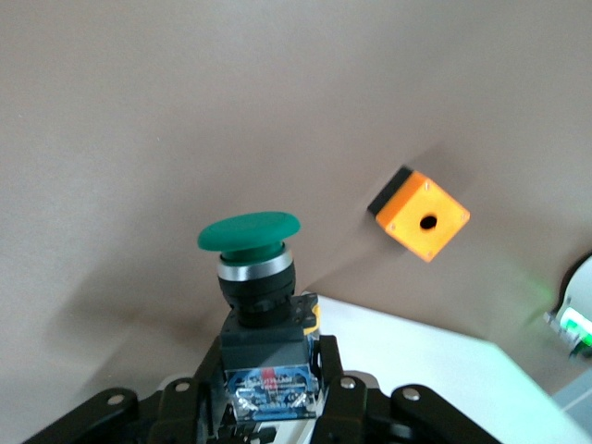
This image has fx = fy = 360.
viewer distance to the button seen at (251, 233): 12.3 cm
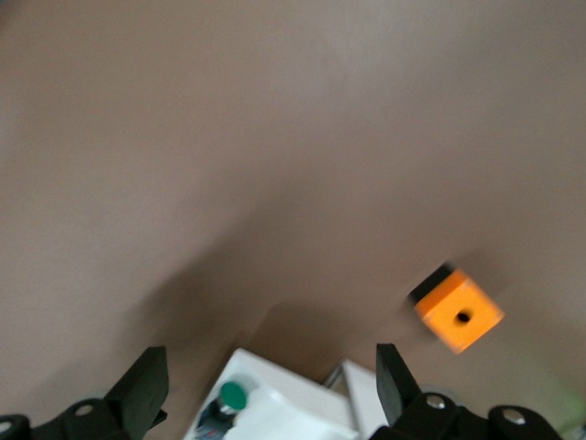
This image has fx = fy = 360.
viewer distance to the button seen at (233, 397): 46.6 cm
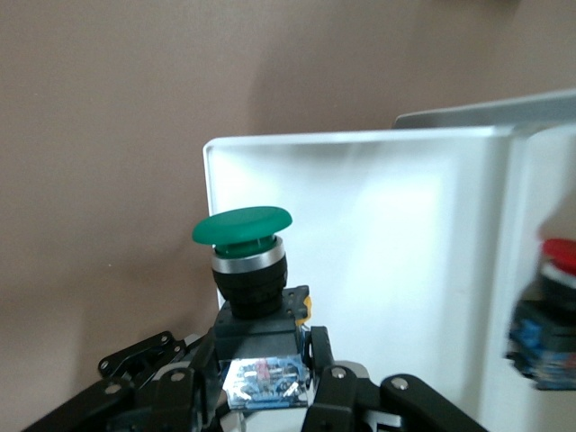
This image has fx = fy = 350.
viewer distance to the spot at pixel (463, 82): 31.1 cm
